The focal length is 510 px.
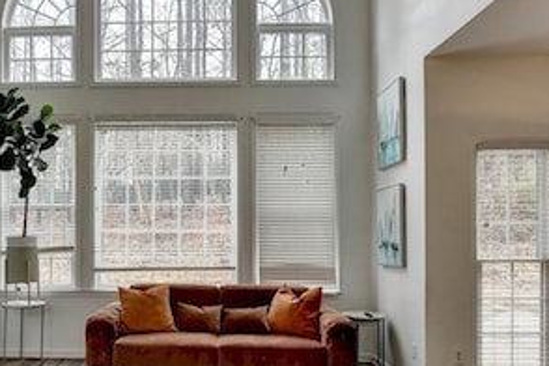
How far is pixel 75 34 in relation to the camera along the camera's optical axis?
5.56 metres

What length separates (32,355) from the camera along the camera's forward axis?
4933mm

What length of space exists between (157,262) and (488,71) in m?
3.51

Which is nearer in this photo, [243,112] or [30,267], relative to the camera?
[30,267]

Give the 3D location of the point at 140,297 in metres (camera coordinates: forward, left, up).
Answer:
(4.60, 1.28, -1.09)

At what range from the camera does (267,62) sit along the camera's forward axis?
5774 mm

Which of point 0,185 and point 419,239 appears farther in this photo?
point 0,185

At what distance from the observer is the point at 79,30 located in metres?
5.53

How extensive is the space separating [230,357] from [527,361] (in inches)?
92.8

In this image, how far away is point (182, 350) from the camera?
420 centimetres

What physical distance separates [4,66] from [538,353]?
230 inches

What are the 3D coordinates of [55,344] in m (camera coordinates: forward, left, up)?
(5.00, 2.34, -1.71)

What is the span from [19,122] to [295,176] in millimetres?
2888

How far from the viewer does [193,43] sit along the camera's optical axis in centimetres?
571

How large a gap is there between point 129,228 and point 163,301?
105 cm

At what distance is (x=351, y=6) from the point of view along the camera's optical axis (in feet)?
19.3

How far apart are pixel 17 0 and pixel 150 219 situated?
2.90m

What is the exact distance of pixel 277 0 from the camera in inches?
233

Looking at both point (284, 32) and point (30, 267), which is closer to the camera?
point (30, 267)

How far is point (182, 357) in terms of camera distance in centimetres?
419

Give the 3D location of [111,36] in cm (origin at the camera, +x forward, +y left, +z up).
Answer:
(561, 184, 160)
